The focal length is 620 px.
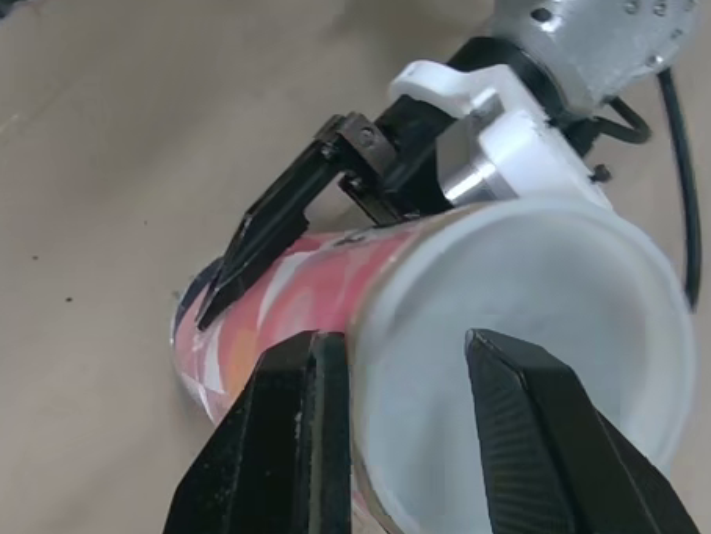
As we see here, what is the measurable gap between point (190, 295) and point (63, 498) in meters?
0.088

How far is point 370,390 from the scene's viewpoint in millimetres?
99

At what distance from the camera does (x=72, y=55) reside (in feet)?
0.738

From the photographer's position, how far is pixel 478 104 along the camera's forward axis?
174 mm

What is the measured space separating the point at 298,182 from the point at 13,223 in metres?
0.112

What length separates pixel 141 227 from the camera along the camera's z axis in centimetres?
23.3

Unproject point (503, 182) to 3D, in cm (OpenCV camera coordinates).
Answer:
(3.9, -2.2, 16.4)

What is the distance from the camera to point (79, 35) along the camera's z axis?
22.6cm

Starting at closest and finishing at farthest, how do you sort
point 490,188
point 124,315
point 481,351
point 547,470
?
point 547,470 → point 481,351 → point 490,188 → point 124,315

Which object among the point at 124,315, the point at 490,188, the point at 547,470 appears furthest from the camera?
the point at 124,315

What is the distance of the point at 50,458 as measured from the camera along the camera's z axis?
21.8 cm

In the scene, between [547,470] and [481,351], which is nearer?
[547,470]

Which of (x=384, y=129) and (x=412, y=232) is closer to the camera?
(x=412, y=232)

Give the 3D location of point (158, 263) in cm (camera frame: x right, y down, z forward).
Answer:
(-7.6, -0.1, 23.5)

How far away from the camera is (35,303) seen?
218 millimetres

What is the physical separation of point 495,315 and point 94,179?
0.174 metres

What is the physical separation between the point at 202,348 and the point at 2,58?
0.128 m

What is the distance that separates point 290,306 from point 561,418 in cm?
7.5

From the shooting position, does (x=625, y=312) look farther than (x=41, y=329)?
No

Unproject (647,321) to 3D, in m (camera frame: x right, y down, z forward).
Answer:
(0.056, 0.011, 0.118)

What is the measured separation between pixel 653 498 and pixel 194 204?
208 millimetres

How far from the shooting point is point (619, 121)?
287 mm

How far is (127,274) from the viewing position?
230 mm
